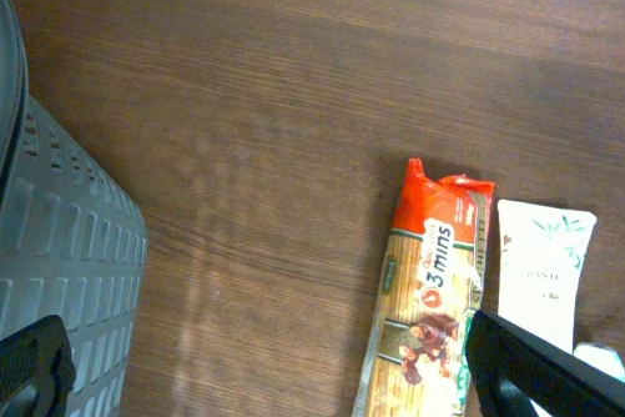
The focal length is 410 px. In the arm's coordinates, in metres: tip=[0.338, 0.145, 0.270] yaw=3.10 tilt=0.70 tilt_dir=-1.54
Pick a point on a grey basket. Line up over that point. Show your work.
Grey basket: pixel (10, 241)
Going straight down, the gripper lands at: (286, 304)
Offset right in the picture ≈ -0.099 m
Offset up in the picture ≈ 0.027 m
Picture right, in the arm's axes = (cos(yaw), sin(yaw)) = (cos(3.10), sin(3.10)) = (-0.999, 0.042)
Picture up, in the arm's axes = (-sin(yaw), cos(yaw)) = (-0.042, -0.999)
Move = offset right · picture right + offset up · picture up = -0.099 · (-0.999, 0.042) + 0.027 · (-0.042, -0.999) = (0.098, -0.031) m
Target = tip + move = (0.338, 0.145) + (0.098, -0.031) = (0.436, 0.114) m
Distance to move = √(0.098² + (-0.031)²) = 0.103 m
Lined up before the move (within 0.02 m)? 0.103 ≥ 0.02, so no
